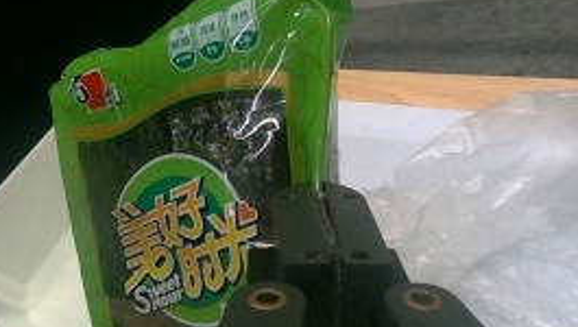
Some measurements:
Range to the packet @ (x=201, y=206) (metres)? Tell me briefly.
Depth: 0.132m.
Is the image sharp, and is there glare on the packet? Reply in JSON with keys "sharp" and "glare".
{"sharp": false, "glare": true}
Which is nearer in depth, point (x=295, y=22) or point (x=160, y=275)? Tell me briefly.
Point (x=295, y=22), by the look of it.
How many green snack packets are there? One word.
One
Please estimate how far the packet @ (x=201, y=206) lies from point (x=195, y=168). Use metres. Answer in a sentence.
It's about 0.011m.
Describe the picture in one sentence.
A black gripper is in front of a green seaweed snack packet labelled "Sweet Hour", with crumpled clear plastic on a white surface to the right.
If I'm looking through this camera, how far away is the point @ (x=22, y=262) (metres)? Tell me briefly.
Around 0.423m.
